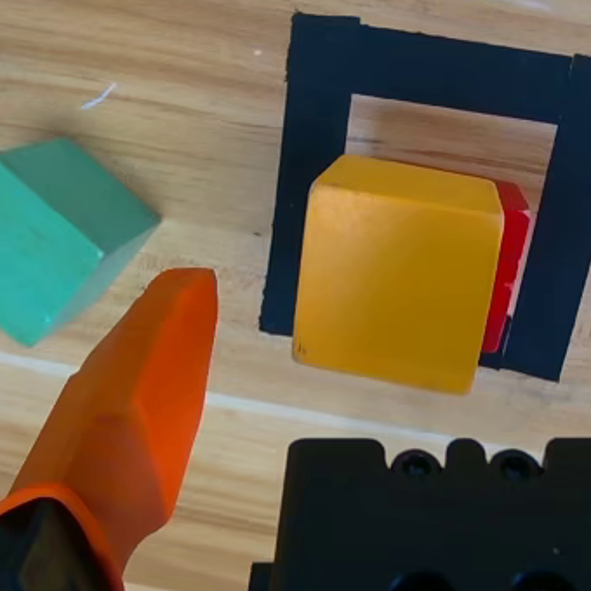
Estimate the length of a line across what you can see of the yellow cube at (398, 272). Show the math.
Physical size ≈ 3.8 cm
Opposite edges: (303, 256), (491, 289)
Apparent size = √((491 − 303)² + (289 − 256)²) = 191 px
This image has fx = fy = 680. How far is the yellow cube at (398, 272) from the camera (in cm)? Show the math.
Distance = focal length × physical size / apparent size = 680 × 3.8 / 191 = 13.5 cm
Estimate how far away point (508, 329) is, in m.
0.224
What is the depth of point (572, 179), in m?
0.208
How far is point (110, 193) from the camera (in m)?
0.209
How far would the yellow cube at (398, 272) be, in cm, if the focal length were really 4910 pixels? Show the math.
Distance = focal length × physical size / apparent size = 4910 × 3.8 / 191 = 97.7 cm
